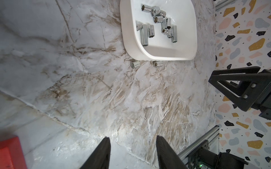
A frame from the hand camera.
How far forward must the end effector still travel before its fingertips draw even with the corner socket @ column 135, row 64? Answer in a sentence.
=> The approach-axis offset between the TCP and the corner socket @ column 135, row 64 is 16.5 cm.
